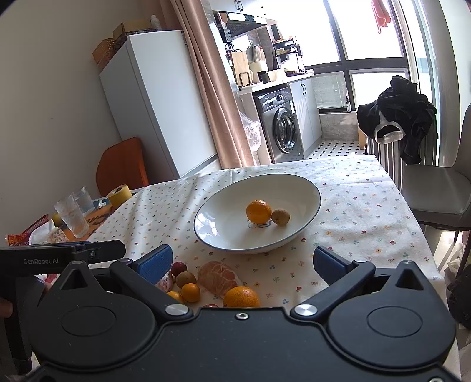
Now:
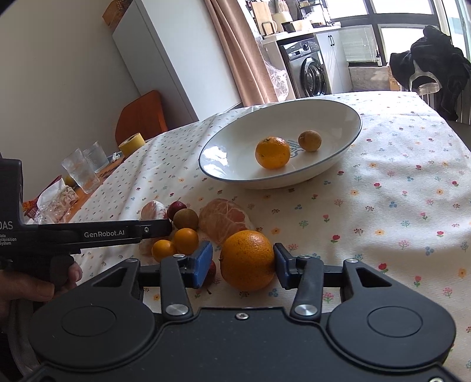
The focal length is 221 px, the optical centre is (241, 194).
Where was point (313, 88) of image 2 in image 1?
[284, 136]
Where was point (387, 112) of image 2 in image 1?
[346, 181]
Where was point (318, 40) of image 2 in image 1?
[291, 89]
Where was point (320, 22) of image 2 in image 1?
[294, 70]
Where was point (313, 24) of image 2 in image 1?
[287, 73]
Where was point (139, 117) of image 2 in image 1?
[120, 163]
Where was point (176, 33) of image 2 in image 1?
[161, 84]
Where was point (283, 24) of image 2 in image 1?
[259, 73]
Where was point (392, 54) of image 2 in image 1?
[360, 106]
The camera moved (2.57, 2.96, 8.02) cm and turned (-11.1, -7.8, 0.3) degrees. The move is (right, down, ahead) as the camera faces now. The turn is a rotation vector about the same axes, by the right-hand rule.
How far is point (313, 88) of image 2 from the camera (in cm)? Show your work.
In image 1: (284, 136)
Lens distortion: too large to triangulate
Estimated depth ~ 166.2 cm
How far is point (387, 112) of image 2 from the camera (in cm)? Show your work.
In image 1: (346, 181)
Lens distortion: too large to triangulate
Estimated depth ~ 27.2 cm
